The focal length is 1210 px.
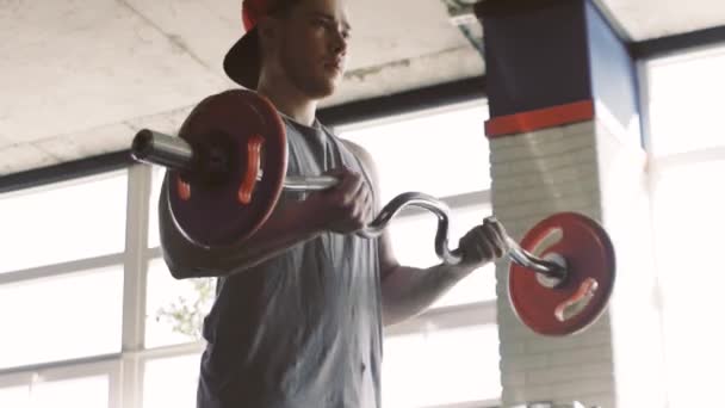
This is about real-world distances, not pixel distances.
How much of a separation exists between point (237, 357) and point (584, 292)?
82cm

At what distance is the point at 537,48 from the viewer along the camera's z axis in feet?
18.9

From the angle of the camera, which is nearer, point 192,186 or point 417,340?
point 192,186

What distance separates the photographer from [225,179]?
160 centimetres

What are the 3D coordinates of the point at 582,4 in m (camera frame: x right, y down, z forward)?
(1.04, -0.94, 5.71)

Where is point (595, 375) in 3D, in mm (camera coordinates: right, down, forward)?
(991, 727, 5152)

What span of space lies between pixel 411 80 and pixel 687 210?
1.76m

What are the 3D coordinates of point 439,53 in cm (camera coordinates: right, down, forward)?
(42, -82, 662)

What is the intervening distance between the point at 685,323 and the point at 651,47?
4.85 ft

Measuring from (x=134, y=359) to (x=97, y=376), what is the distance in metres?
0.31

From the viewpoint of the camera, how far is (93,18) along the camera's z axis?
20.4 feet

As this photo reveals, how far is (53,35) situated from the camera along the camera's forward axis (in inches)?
251

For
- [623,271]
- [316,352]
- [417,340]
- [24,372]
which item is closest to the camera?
[316,352]

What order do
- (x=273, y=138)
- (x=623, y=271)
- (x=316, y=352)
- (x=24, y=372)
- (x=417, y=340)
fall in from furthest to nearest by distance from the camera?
1. (x=24, y=372)
2. (x=417, y=340)
3. (x=623, y=271)
4. (x=316, y=352)
5. (x=273, y=138)

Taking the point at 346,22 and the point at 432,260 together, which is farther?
the point at 432,260

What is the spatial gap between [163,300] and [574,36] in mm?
3210

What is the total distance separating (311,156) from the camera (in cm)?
206

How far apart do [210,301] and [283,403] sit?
18.7 feet

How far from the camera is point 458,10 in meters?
5.98

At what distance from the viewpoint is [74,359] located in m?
7.61

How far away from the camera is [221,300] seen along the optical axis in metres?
1.91

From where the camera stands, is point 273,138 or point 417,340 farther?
point 417,340

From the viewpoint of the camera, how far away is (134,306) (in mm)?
7562
